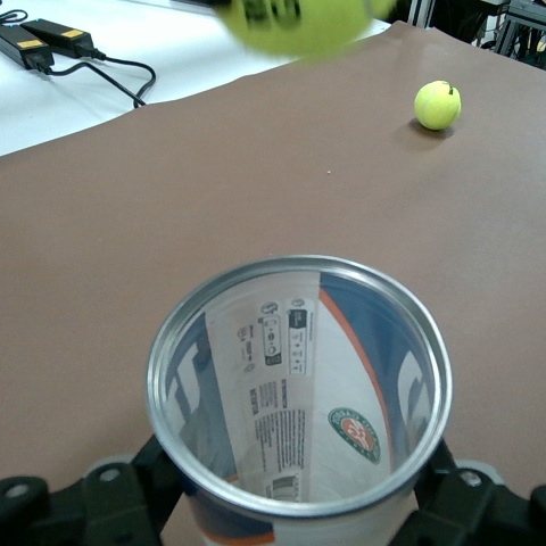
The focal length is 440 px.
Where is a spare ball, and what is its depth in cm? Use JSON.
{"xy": [438, 106], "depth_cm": 61.7}
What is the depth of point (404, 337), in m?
0.134
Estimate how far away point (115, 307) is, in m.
0.362
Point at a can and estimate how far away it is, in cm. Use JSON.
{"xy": [300, 393], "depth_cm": 17.0}
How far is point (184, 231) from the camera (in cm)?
43.6
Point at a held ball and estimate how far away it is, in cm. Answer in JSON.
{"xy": [300, 22], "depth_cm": 20.2}
